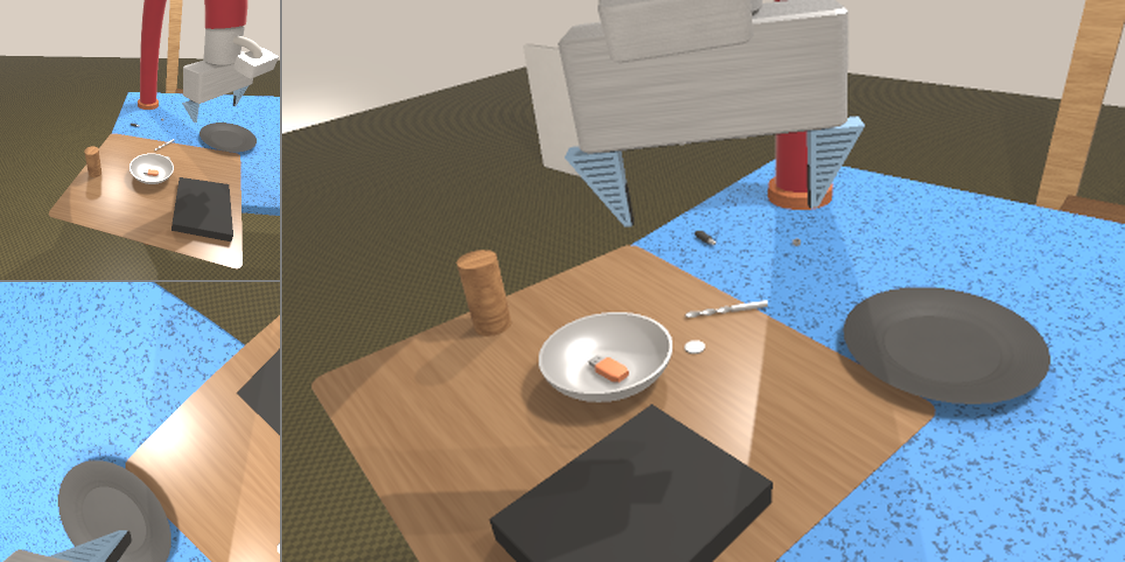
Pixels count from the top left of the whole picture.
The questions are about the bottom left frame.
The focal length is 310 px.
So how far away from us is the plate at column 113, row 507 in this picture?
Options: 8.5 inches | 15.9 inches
15.9 inches
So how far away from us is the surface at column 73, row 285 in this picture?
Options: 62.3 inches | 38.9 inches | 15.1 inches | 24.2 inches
15.1 inches
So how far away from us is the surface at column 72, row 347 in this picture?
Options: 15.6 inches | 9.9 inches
15.6 inches
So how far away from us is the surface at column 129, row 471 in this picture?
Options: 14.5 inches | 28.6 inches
14.5 inches
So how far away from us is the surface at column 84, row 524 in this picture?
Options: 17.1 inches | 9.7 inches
17.1 inches
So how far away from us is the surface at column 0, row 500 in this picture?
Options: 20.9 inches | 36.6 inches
20.9 inches
